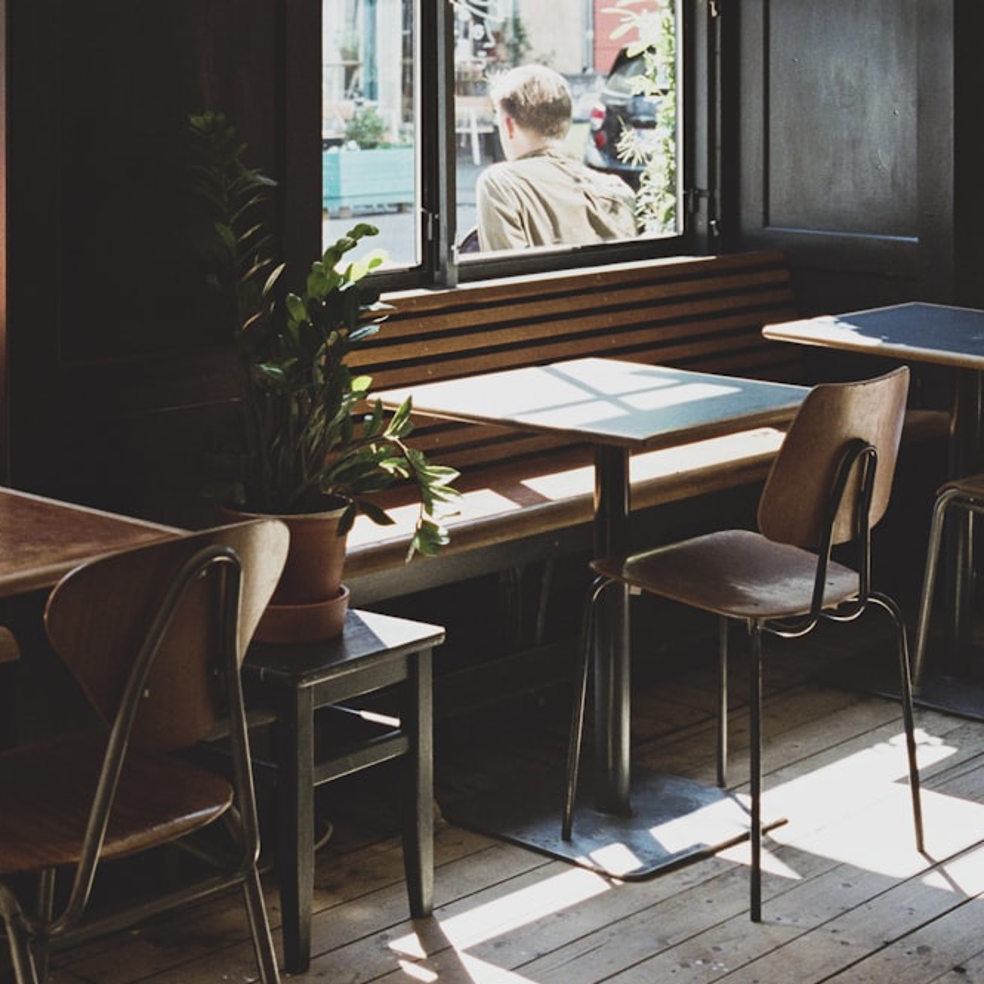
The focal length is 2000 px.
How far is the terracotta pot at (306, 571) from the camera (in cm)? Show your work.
Endpoints: (288, 515), (288, 646)
True span ~ 24.6 cm
Span in the image = 646 - 515 = 131 px
Depth = focal length * true span / span in the image = 2000 * 24.6 / 131 = 375.6 cm
